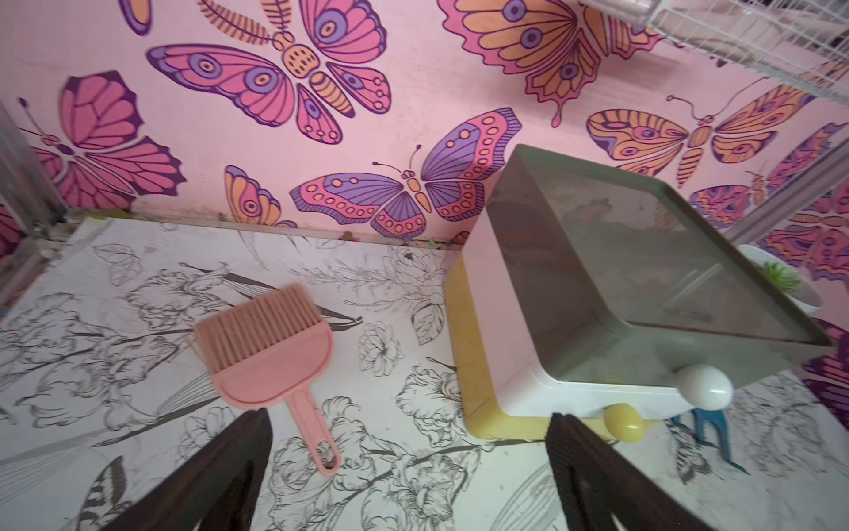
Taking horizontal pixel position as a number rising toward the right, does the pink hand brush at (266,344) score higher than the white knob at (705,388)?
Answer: no
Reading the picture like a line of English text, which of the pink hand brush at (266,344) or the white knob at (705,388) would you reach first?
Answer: the pink hand brush
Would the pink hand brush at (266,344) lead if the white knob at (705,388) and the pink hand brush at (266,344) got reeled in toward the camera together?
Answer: no
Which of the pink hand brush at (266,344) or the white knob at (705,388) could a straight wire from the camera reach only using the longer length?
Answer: the pink hand brush
